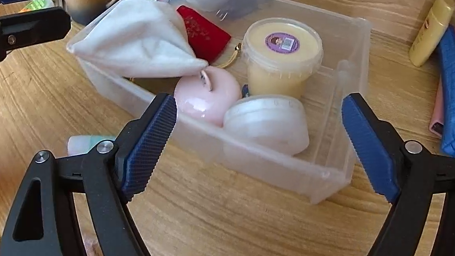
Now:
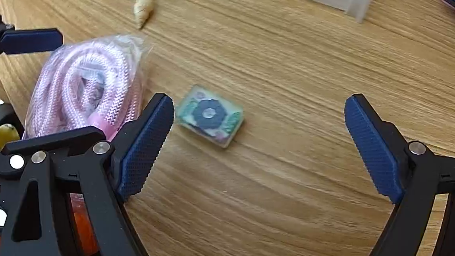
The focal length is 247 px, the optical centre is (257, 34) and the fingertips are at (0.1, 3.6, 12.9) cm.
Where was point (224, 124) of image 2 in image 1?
out of view
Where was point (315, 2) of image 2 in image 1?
[265, 182]
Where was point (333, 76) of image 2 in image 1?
out of view
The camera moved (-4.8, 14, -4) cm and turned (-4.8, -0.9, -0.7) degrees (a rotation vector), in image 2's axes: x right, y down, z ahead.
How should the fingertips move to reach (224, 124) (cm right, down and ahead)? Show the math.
Match in image 1: out of view, so can't triangulate
Depth ≈ 13.1 cm
Right of the camera ≈ -1.8 cm
Down from the camera ≈ 5.1 cm
Offset = (right, down, depth) - fingertips = (-1.8, 5.1, 13.1) - (0.1, 3.6, 12.9) = (-1.9, 1.5, 0.2) cm
Is that point where the fingertips would close? maybe
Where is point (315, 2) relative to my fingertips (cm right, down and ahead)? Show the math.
Match in image 1: (265, 182)
Lens distortion: too large to triangulate
Depth ≈ 23.5 cm
Right of the camera ≈ 5.7 cm
Down from the camera ≈ -3.1 cm
Offset = (right, down, depth) - fingertips = (5.7, -3.1, 23.5) - (0.1, 3.6, 12.9) = (5.6, -6.7, 10.6) cm
Is that point where the fingertips would close? no
